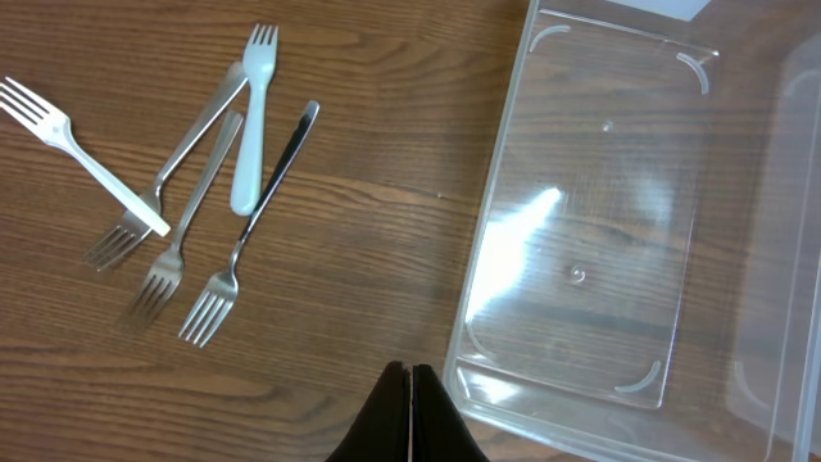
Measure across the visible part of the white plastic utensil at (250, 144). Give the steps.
Actual size: about 15.7 cm
Edges: (244, 215), (262, 25)
Size in the image = sqrt((262 - 244)^2 + (215 - 25)^2) = 191 px
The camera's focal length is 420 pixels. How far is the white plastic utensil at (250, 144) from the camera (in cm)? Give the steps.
Depth = focal length * actual size / size in the image = 420 * 15.7 / 191 = 34.5 cm
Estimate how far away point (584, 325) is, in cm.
30.8
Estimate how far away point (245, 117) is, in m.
0.329
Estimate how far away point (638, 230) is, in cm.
31.8
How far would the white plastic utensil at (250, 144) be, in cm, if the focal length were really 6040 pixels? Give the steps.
Depth = focal length * actual size / size in the image = 6040 * 15.7 / 191 = 496.5 cm
